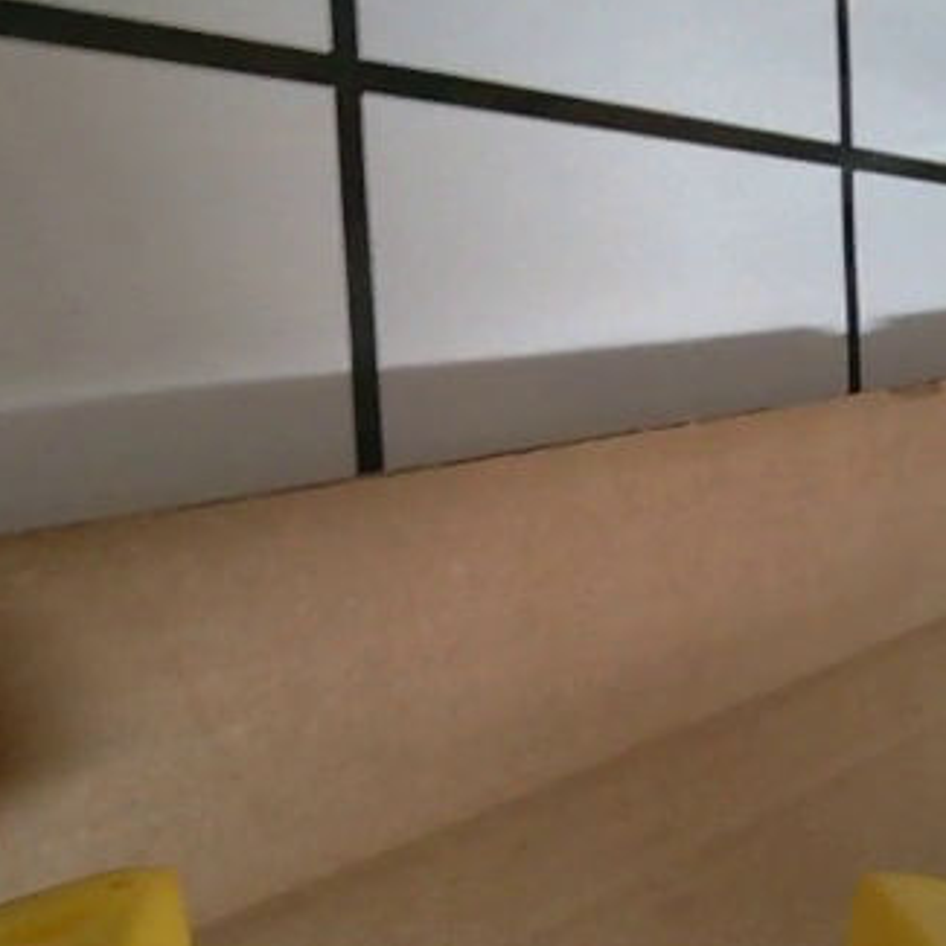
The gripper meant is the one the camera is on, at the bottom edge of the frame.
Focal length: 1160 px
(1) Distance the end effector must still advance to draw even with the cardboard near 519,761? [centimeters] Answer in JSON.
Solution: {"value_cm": 4.8}
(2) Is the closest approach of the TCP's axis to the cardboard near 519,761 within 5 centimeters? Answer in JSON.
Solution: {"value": true}
